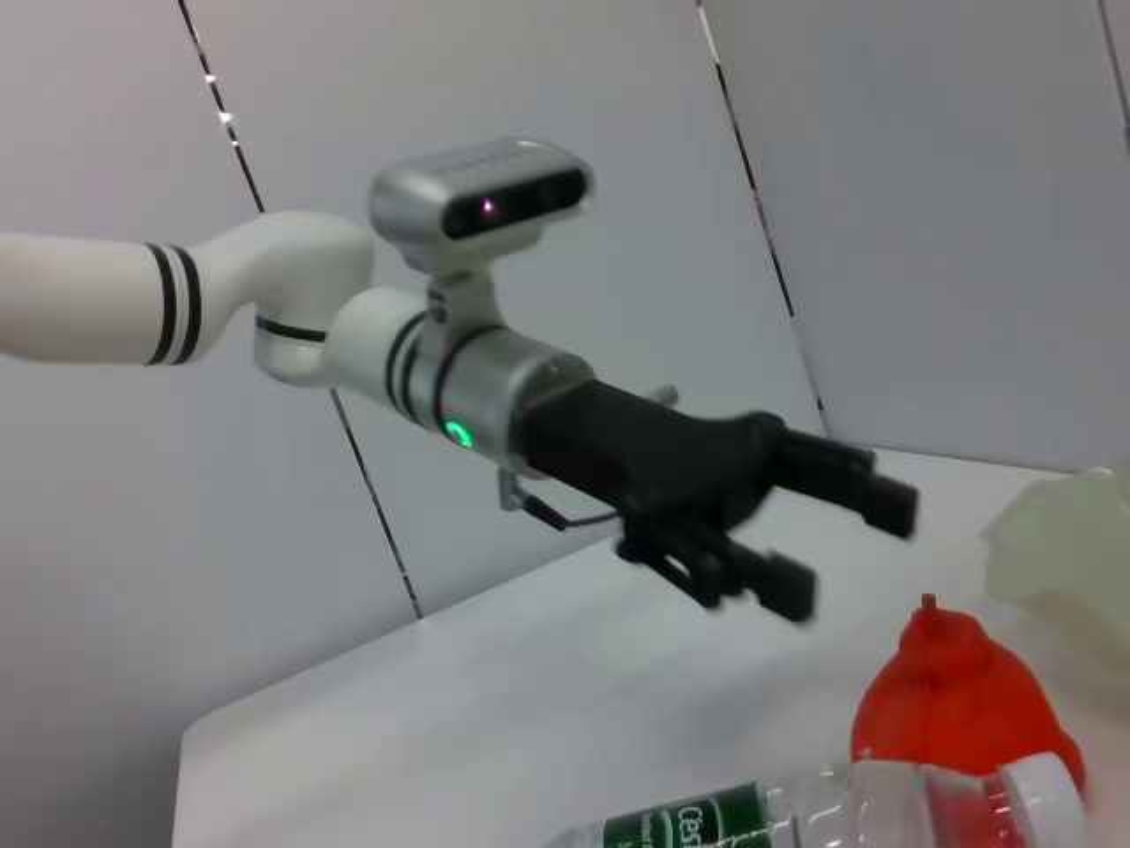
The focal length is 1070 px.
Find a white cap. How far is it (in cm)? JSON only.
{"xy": [1046, 799], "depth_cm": 34.0}
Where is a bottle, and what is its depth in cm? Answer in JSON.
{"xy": [873, 802], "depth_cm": 35.0}
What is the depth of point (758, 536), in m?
0.803
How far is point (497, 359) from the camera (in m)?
0.455
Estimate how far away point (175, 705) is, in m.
0.848
